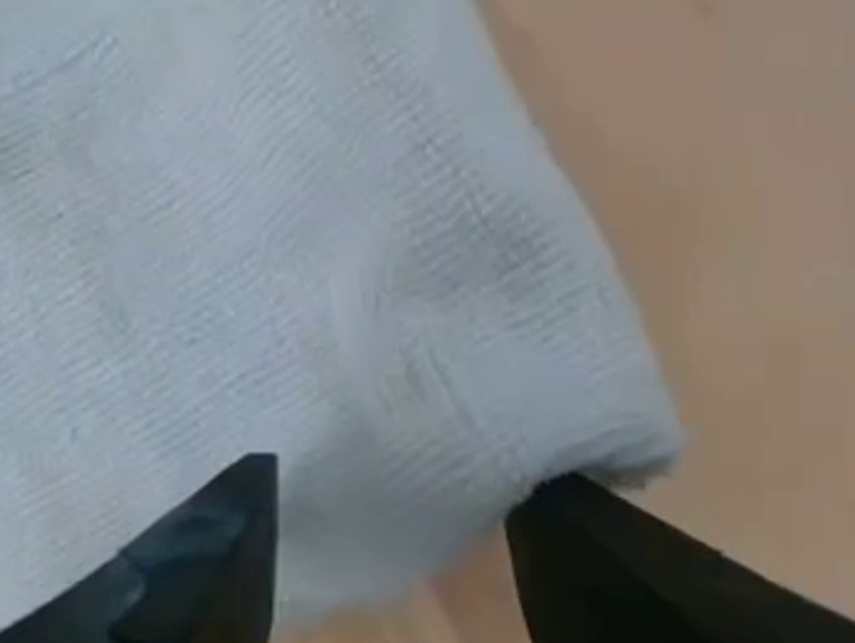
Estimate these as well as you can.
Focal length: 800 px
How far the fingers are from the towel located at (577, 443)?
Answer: 2.7 cm
